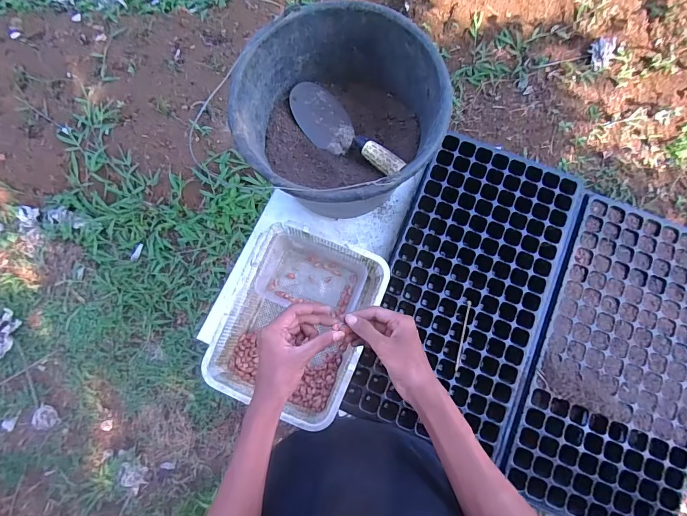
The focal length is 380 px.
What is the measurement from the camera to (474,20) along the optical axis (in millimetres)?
1397

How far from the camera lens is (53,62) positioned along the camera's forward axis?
52.64 inches

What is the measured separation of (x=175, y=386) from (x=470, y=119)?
4.581 ft

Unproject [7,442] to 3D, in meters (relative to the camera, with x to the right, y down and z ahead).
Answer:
(-1.073, 0.590, 1.225)

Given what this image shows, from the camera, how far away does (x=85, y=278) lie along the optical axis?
1349 mm

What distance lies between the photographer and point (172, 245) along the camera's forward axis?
1386 mm

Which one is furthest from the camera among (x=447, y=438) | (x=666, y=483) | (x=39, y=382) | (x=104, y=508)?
(x=39, y=382)

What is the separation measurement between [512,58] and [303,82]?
112.4 cm

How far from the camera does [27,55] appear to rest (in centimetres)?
133.3

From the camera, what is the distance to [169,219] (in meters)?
1.376

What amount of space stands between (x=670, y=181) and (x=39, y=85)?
7.288ft

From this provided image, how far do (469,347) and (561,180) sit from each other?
1.098 feet

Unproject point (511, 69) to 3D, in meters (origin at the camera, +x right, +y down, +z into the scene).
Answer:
(0.623, -0.699, 1.420)

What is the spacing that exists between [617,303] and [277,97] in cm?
65.6

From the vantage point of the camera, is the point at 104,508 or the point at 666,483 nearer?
the point at 666,483

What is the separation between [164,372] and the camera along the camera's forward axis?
1.306 metres

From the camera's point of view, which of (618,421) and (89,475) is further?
(89,475)

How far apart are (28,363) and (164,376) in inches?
18.05

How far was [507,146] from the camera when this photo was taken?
1364 mm

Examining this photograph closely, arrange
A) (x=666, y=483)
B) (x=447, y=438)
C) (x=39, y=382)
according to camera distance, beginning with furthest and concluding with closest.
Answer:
(x=39, y=382), (x=666, y=483), (x=447, y=438)

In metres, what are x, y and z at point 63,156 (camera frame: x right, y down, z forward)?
(-0.970, -0.352, 1.329)

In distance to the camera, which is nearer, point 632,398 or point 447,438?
point 447,438

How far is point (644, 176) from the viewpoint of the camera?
1360 mm
